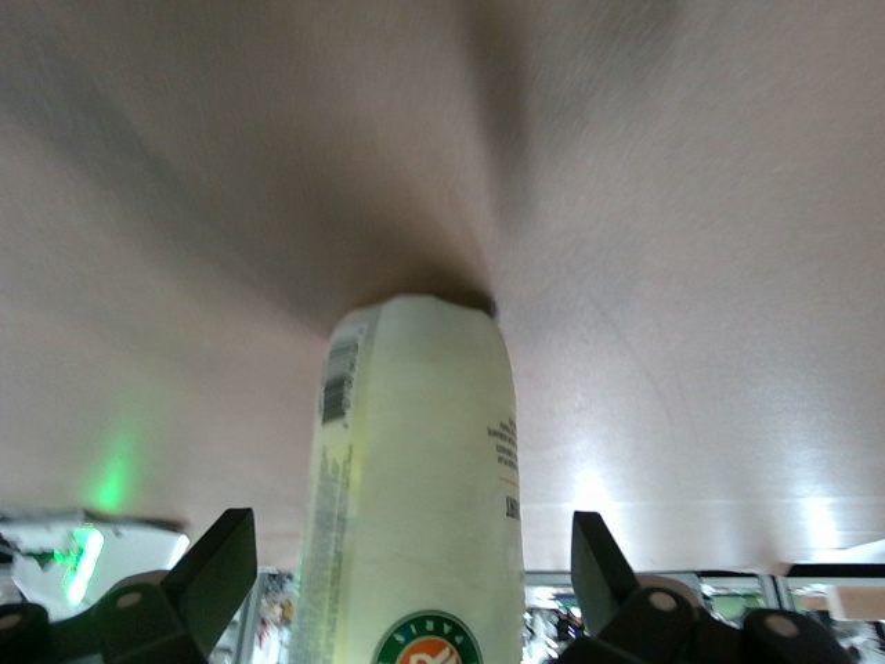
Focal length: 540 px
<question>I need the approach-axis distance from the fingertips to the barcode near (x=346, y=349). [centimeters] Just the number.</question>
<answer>2.8</answer>
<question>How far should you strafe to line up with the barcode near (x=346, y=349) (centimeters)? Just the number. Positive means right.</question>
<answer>-2.5</answer>
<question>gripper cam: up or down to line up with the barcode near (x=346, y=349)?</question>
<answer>up</answer>
